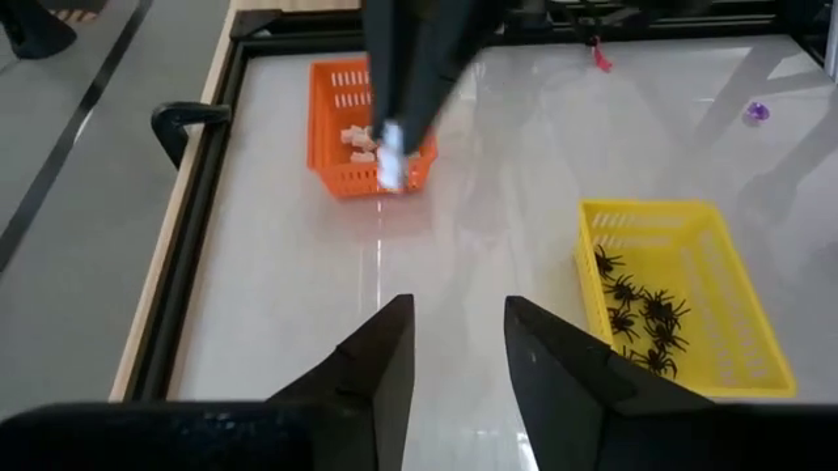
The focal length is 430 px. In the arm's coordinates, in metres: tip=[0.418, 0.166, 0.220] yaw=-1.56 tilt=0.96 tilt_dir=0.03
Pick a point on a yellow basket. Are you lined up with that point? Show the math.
Yellow basket: at (668, 237)
Going straight down, the gripper lands at: (449, 453)
Gap right in the picture ~ 0.194 m
Gap up in the picture ~ 0.164 m
Picture right, in the arm's axes = (cos(yaw), sin(yaw)) = (cos(-1.56), sin(-1.56)) = (0.011, -1.000)
Picture up, in the arm's axes = (-sin(yaw), cos(yaw)) = (1.000, 0.011)
Move = gap right * picture right + gap up * picture up = 0.194 * (0.011, -1.000) + 0.164 * (1.000, 0.011) = (0.166, -0.192) m
Target = tip + move = (0.418, 0.166) + (0.166, -0.192) = (0.584, -0.026) m
Length of the move = sqrt(0.166**2 + (-0.192)**2) = 0.254 m
Lined up (within 0.02 m)? 0.254 >= 0.02, so no
